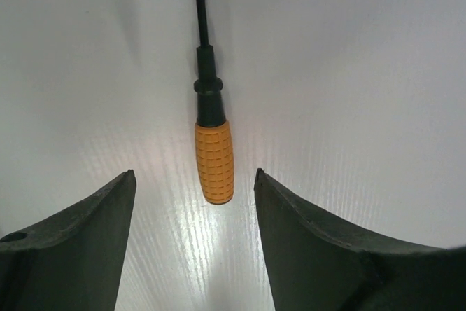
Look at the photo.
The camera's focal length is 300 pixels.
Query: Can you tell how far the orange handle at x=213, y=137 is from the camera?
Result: 16.8 cm
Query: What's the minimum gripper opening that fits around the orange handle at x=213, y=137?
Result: 2.1 cm
